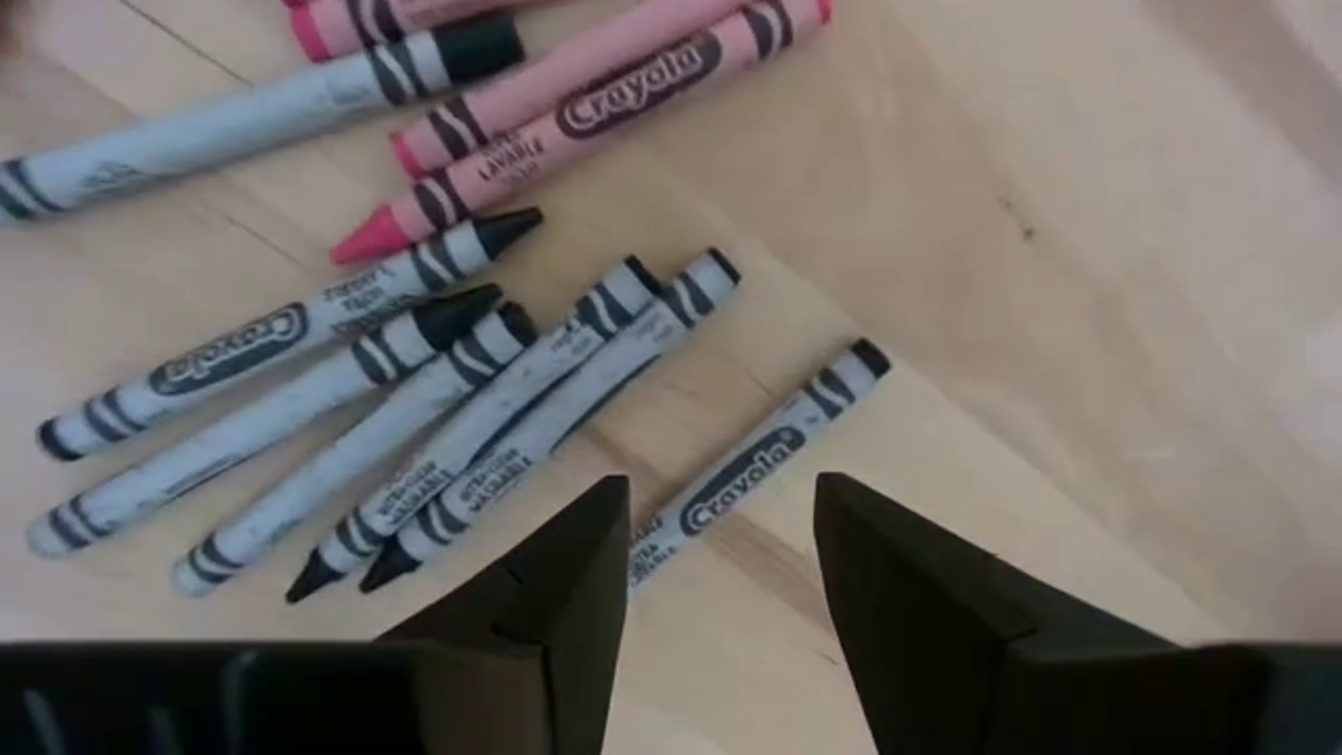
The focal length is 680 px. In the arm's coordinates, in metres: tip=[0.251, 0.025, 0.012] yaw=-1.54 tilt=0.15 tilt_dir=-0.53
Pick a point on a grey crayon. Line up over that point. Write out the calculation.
Grey crayon: pixel (416, 273)
Where the gripper would land: (711, 445)
Offset right in the image ≈ -0.052 m
Offset up in the image ≈ 0.035 m
Image right, in the arm's axes = (cos(yaw), sin(yaw)) = (cos(-1.54), sin(-1.54)) = (0.031, -1.000)
Image up, in the arm's axes = (-sin(yaw), cos(yaw)) = (1.000, 0.031)
Move = offset right * image right + offset up * image up = -0.052 * (0.031, -1.000) + 0.035 * (1.000, 0.031) = (0.033, 0.053) m
Target = tip + move = (0.251, 0.025) + (0.033, 0.053) = (0.284, 0.078) m
Length of the move = sqrt(0.033^2 + 0.053^2) = 0.062 m
Already lined up (within 0.02 m)? 0.062 >= 0.02, so no
